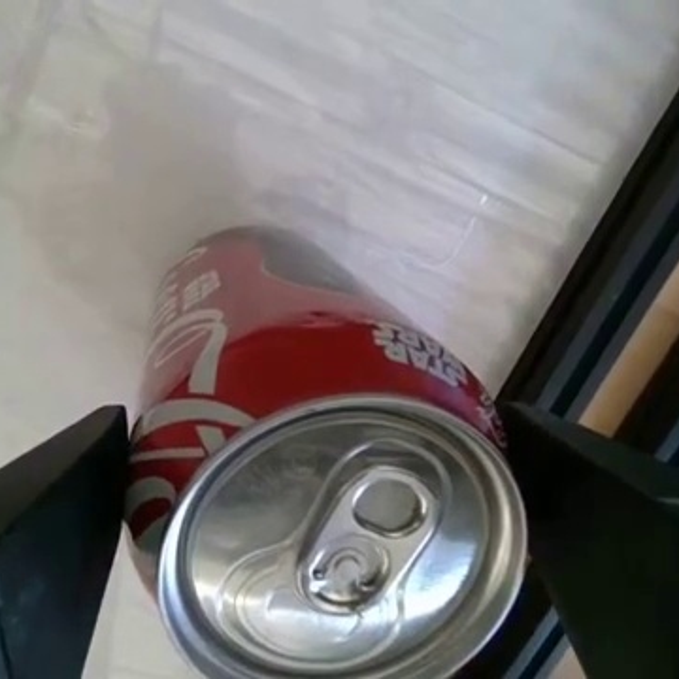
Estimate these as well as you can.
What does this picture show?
It shows a red soda can with a silver lid between the black fingers of a gripper, over a pale surface.
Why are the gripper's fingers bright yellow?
They aren't yellow; they're black.
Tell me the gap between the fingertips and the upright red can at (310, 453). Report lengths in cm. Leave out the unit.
2.4
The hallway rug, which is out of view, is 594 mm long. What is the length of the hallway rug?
The hallway rug is 594 mm long.
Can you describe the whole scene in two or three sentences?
A red drink can with white lettering and a silver top sits between two black gripper fingers. Behind it is a pale, whitish surface with faint lines. Along the right side there are dark bars with a tan area showing between them.
